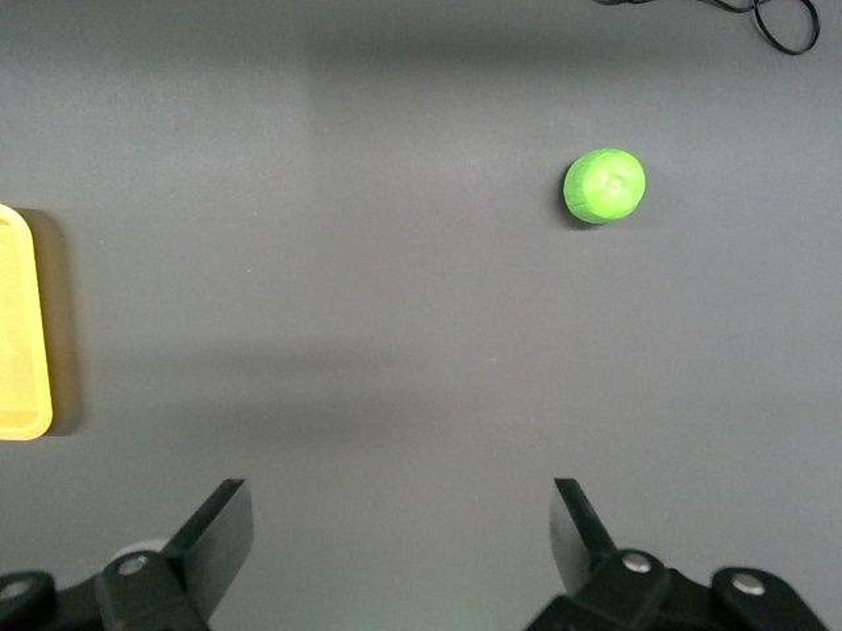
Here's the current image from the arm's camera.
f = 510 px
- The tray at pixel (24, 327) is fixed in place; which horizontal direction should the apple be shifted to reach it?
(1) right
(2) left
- 2
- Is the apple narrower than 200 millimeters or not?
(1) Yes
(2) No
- 1
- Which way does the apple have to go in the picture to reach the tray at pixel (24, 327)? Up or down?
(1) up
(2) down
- 2
